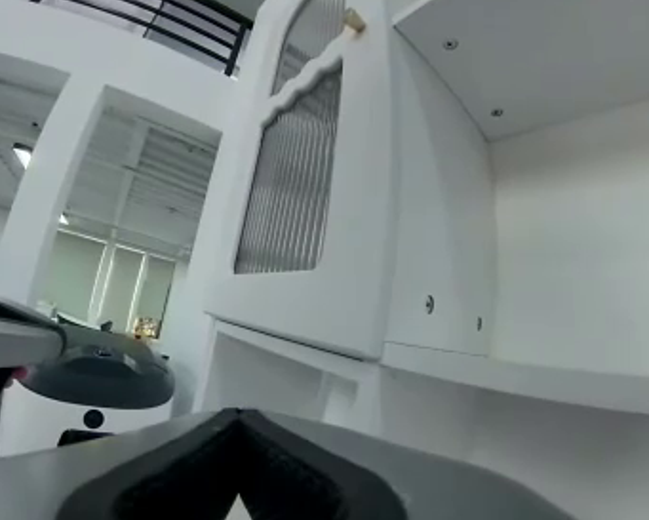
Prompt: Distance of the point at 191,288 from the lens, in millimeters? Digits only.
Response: 1280

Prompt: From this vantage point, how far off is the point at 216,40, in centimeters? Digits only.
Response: 178.3

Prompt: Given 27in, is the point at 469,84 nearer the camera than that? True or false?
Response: true

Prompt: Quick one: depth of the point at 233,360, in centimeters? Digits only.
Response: 38.8

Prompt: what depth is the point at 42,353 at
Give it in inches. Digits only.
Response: 5.3

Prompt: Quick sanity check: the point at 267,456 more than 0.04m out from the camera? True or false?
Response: true

